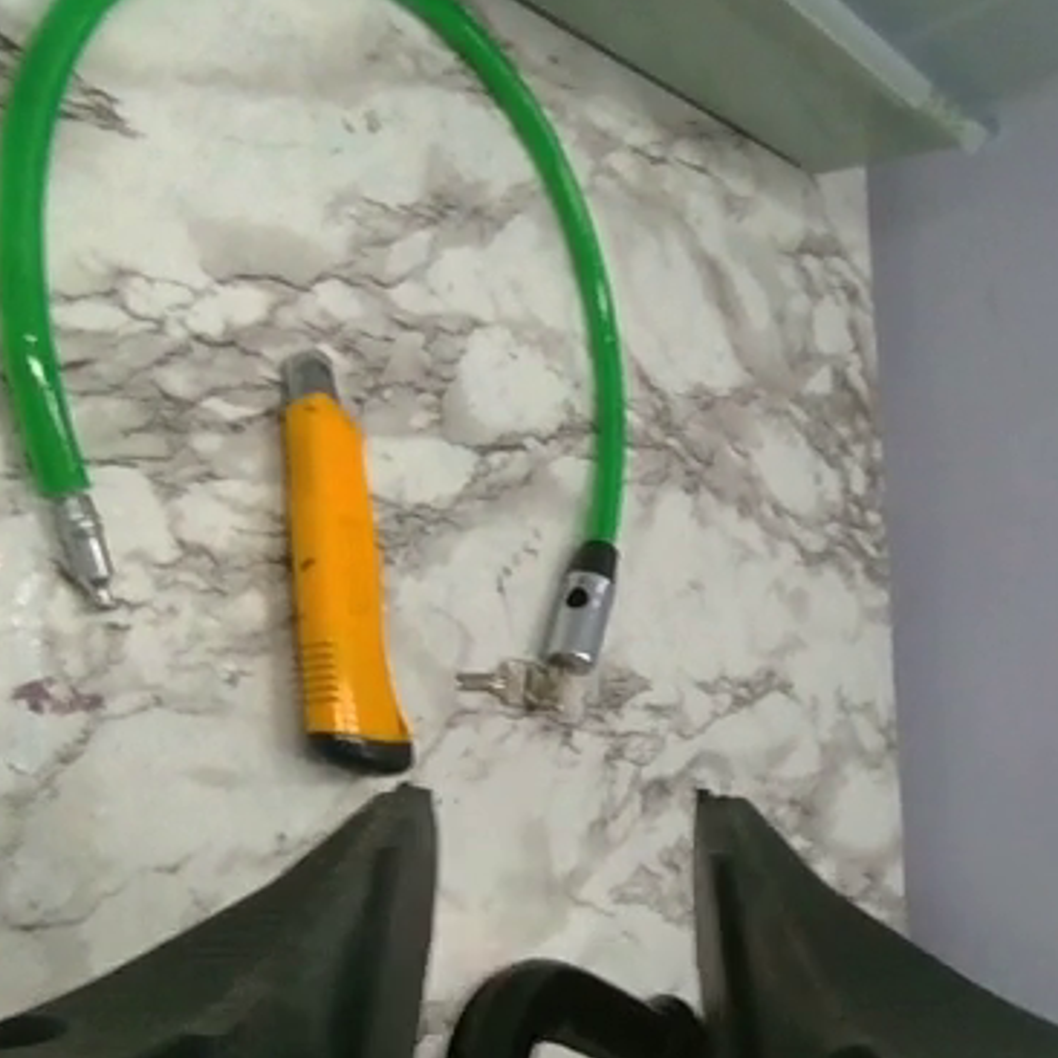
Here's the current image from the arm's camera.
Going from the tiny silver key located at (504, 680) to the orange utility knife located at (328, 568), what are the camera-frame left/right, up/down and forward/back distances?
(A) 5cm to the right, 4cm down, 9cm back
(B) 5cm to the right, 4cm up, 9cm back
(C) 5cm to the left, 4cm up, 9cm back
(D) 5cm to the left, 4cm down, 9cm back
(C) 5cm to the left, 4cm up, 9cm back
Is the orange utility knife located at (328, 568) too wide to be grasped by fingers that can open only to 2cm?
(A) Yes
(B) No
(A) Yes
